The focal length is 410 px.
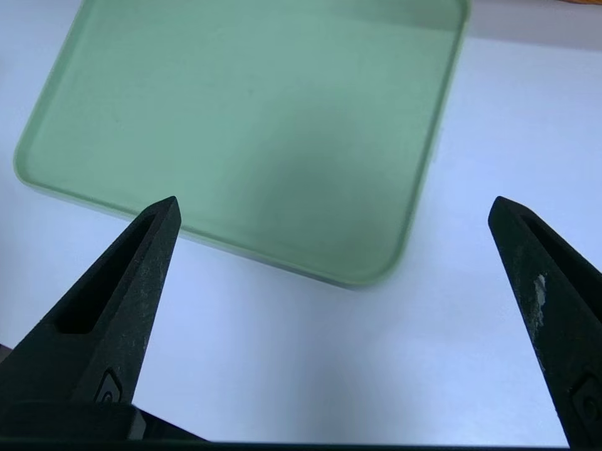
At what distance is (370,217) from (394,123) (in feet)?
0.261

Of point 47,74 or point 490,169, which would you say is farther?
point 47,74

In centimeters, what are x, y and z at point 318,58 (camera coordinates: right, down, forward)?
(1.6, -14.6, 35.6)

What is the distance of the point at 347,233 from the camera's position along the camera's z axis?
31.4cm

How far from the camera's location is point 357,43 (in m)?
0.352

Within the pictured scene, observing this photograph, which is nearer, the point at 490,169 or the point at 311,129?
the point at 490,169

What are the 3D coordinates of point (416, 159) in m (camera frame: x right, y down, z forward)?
(0.090, -0.051, 0.317)

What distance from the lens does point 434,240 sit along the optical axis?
301 mm

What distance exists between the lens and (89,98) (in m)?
0.403

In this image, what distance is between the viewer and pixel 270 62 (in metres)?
0.366

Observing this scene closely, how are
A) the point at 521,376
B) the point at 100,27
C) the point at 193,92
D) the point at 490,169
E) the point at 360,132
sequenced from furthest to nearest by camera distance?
the point at 100,27, the point at 193,92, the point at 360,132, the point at 490,169, the point at 521,376

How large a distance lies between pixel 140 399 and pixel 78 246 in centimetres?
14.9

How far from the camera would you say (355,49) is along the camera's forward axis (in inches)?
13.81

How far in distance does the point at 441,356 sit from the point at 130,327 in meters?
0.248

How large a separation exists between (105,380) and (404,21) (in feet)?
1.190

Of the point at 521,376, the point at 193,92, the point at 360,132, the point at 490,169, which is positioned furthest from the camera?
the point at 193,92

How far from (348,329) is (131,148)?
0.256 m

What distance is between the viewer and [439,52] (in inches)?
13.14

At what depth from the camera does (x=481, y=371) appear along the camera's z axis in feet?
0.897

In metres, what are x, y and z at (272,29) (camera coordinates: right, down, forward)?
(-0.026, -0.180, 0.374)

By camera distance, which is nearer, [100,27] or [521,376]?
[521,376]

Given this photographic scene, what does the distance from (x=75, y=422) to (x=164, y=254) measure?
0.058 m

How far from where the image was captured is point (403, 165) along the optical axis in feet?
1.043
